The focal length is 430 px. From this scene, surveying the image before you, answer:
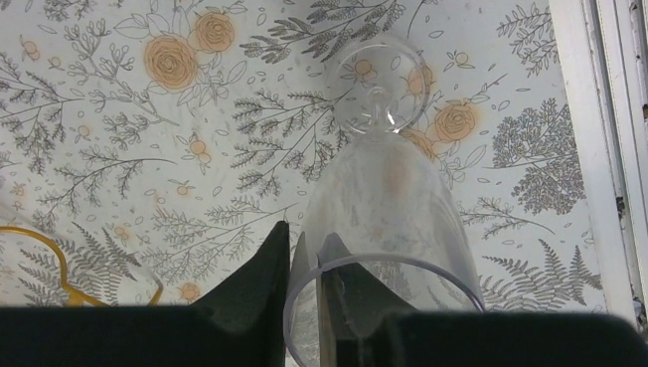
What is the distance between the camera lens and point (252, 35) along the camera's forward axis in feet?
0.94

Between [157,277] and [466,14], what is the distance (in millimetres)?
333

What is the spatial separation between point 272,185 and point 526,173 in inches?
7.36

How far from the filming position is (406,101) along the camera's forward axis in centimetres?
29.8

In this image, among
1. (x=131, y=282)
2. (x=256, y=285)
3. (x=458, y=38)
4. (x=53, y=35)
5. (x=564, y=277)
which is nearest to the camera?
(x=256, y=285)

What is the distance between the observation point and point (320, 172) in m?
0.33

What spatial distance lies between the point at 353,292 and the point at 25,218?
399mm

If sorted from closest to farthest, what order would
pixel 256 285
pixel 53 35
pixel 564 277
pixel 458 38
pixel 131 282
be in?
pixel 256 285 → pixel 458 38 → pixel 53 35 → pixel 564 277 → pixel 131 282

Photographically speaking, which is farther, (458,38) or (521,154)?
(521,154)

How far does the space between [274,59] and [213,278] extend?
20.5 cm

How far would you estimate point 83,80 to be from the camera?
0.31 meters

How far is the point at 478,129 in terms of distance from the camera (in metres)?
0.30

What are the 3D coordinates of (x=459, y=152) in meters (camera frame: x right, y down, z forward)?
(0.097, -0.022, 0.311)

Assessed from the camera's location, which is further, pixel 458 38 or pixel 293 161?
pixel 293 161

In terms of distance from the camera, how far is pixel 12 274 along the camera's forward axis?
407 mm

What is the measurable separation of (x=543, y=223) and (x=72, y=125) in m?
0.37

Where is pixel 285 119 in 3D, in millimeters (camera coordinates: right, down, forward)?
(-28, -46, 311)

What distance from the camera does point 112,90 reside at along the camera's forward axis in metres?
0.31

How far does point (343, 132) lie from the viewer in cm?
31.2

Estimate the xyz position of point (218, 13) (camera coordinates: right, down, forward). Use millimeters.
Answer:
(-71, -114, 282)

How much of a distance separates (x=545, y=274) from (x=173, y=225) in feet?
1.01

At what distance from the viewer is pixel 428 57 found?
283 millimetres

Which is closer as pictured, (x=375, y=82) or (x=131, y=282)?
(x=375, y=82)
